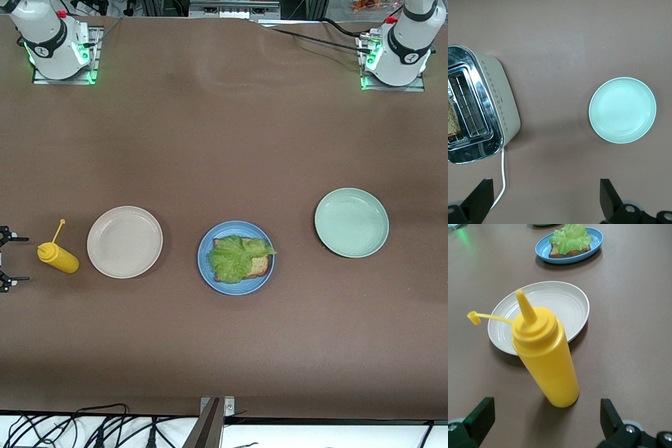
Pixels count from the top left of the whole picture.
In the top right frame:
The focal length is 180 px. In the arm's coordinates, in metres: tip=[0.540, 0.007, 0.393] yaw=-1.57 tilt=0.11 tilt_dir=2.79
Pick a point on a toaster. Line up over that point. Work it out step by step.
Toaster: at (496, 102)
Spot straight below the gripper: (560, 108)
Offset right in the picture ≈ -0.136 m
Offset up in the picture ≈ 0.042 m
Picture right, in the arm's axes = (cos(yaw), sin(yaw)) = (cos(-1.57), sin(-1.57)) = (0.001, -1.000)
Picture up, in the arm's axes = (-sin(yaw), cos(yaw)) = (1.000, 0.001)
Move = offset right × picture right + offset up × picture up = -0.136 × (0.001, -1.000) + 0.042 × (1.000, 0.001) = (0.042, 0.136) m
Goal = tip + move = (0.540, 0.007) + (0.042, 0.136) = (0.582, 0.143) m
Length of the move = √(0.042² + 0.136²) = 0.142 m
Lined up to begin with (within 0.02 m)? 0.142 ≥ 0.02, so no
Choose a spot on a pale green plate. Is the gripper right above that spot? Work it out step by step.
Pale green plate: at (623, 110)
Spot straight below the gripper: (560, 108)
Offset right in the picture ≈ 0.192 m
Offset up in the picture ≈ -0.006 m
Picture right, in the arm's axes = (cos(yaw), sin(yaw)) = (cos(-1.57), sin(-1.57)) = (0.001, -1.000)
Picture up, in the arm's axes = (-sin(yaw), cos(yaw)) = (1.000, 0.001)
Move = offset right × picture right + offset up × picture up = 0.192 × (0.001, -1.000) + (-0.006) × (1.000, 0.001) = (-0.006, -0.192) m
Goal = tip + move = (0.540, 0.007) + (-0.006, -0.192) = (0.534, -0.185) m
Length of the move = √((-0.006)² + (-0.192)²) = 0.192 m
Lined up (within 0.02 m)? 0.192 ≥ 0.02, so no
